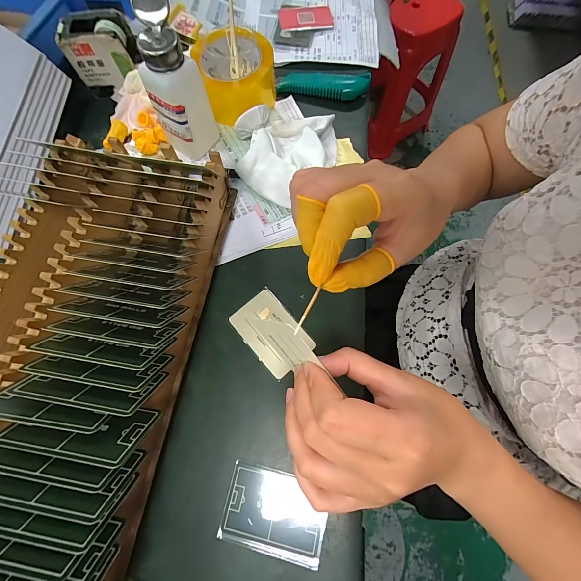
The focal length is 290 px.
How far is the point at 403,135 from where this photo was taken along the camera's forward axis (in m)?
1.278

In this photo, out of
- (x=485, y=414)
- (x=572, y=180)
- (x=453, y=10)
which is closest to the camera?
(x=572, y=180)

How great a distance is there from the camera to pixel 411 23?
2.904 ft

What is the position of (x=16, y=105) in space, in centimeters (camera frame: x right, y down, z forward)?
(-33.1, -22.3, 34.2)

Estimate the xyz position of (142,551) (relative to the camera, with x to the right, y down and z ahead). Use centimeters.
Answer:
(-12.6, 22.1, 24.8)

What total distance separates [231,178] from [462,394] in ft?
1.261

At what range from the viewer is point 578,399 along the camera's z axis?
188 millimetres

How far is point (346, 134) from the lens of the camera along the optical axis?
15.61 inches

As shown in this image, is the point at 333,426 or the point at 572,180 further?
the point at 572,180

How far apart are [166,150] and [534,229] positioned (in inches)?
13.25

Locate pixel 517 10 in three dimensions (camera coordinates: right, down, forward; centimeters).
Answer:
(119.0, -147.0, 149.7)

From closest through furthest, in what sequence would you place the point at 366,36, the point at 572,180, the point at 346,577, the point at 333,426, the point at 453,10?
the point at 333,426
the point at 572,180
the point at 346,577
the point at 366,36
the point at 453,10

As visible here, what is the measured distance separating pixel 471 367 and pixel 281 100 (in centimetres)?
43.2

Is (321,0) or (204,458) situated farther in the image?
(321,0)

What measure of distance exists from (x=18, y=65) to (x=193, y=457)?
1.550 ft

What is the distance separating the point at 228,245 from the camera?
13.37 inches

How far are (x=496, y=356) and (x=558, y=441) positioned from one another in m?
0.068

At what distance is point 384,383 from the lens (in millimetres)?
185

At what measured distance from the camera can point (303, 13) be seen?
1.487 feet

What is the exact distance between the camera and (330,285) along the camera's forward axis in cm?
17.8

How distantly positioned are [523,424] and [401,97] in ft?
4.065

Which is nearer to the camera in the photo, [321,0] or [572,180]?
[572,180]

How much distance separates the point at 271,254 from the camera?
1.117 feet
